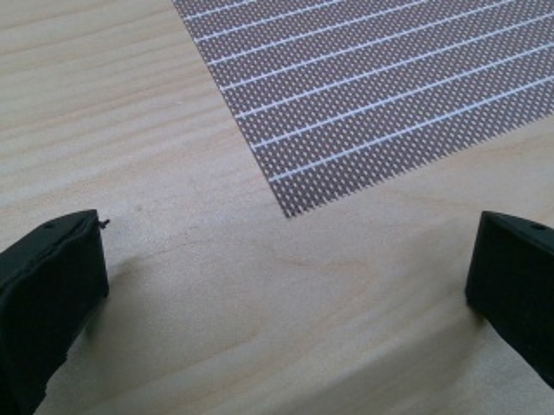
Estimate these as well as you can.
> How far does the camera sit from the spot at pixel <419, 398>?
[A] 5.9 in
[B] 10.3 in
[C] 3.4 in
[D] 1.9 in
[C] 3.4 in
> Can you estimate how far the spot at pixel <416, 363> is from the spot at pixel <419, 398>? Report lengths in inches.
0.3 in
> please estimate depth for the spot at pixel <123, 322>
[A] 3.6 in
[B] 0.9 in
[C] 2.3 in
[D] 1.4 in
[A] 3.6 in
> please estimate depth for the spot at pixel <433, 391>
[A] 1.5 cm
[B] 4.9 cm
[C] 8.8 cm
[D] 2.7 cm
[C] 8.8 cm
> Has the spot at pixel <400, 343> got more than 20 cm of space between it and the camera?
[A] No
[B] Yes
[A] No
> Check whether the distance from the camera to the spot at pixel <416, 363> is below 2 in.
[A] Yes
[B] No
[B] No
